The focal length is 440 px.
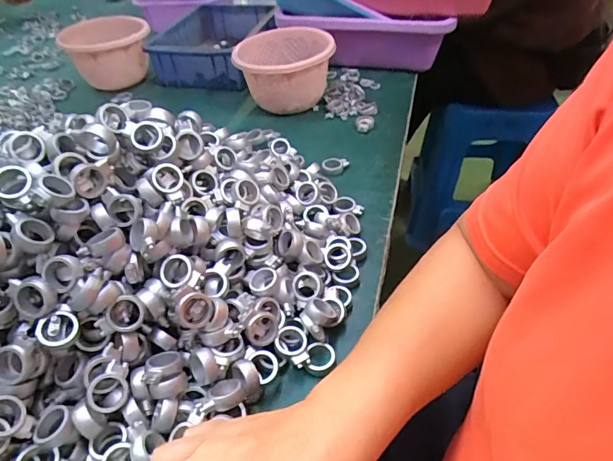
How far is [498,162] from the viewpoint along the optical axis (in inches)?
54.15

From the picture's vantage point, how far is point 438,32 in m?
0.616

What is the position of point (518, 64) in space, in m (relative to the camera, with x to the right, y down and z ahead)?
(0.460, -0.359, 0.948)

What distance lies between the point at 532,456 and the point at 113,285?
10.94 inches

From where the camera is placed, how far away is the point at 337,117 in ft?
1.996

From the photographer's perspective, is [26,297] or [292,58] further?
[292,58]

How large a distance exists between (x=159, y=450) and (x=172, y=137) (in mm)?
241

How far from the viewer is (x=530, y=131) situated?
112.5 centimetres

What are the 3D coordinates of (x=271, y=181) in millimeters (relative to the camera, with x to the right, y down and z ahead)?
(-34, -48, 429)

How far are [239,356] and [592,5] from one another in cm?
93.3

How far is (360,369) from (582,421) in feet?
0.401

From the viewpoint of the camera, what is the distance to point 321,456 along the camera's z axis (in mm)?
233

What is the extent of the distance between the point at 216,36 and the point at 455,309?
0.696 m

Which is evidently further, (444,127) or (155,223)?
(444,127)

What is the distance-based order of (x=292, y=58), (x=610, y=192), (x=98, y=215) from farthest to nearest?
(x=292, y=58) > (x=98, y=215) > (x=610, y=192)

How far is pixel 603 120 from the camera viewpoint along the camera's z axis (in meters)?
0.202

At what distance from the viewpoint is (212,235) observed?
14.52 inches

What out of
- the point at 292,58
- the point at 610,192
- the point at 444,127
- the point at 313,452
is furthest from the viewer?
the point at 444,127

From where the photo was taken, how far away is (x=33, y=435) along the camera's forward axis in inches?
11.21

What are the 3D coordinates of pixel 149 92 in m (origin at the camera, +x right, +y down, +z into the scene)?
(-0.267, -0.234, 0.741)

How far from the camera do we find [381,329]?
30.2 cm

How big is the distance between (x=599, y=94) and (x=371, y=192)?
299 millimetres

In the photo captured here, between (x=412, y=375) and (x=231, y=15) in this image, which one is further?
(x=231, y=15)
